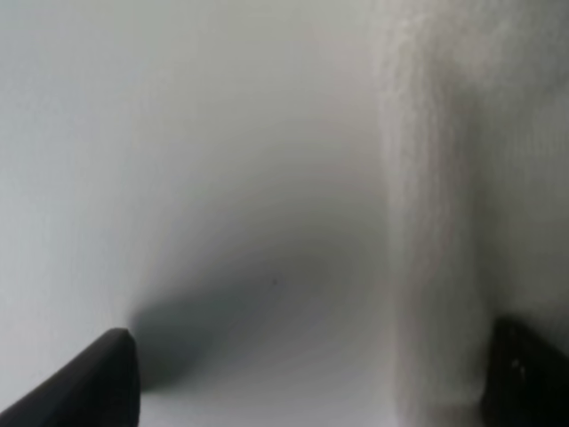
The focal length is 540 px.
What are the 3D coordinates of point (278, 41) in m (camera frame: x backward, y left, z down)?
(-0.093, 0.002, -0.030)

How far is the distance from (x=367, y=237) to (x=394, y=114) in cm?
2.3

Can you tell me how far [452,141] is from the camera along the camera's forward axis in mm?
98

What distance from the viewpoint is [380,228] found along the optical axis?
10.2 cm

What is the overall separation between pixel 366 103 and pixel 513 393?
0.212ft

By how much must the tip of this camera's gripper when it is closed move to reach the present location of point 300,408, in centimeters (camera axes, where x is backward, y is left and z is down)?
(1.4, 0.1, 0.9)

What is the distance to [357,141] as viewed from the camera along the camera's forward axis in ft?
0.317

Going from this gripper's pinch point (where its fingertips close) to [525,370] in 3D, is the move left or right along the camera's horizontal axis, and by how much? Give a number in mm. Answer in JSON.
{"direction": "right", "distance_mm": 41}

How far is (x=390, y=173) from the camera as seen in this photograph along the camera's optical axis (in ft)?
0.328

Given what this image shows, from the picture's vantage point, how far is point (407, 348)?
10.8cm

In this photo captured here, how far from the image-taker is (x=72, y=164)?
0.099 meters

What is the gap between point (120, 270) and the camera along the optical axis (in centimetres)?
10.4

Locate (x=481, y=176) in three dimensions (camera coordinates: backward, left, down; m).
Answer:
(-0.100, -0.035, -0.007)

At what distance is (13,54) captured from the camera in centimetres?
9.3

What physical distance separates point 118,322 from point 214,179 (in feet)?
0.117

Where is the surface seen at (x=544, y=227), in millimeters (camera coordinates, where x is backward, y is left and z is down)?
(-102, -48, 2)

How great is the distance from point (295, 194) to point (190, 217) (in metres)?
0.020

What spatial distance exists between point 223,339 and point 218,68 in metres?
0.052

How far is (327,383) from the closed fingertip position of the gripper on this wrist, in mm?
16

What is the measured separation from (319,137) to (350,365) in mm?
46

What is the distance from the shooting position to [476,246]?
0.103 meters
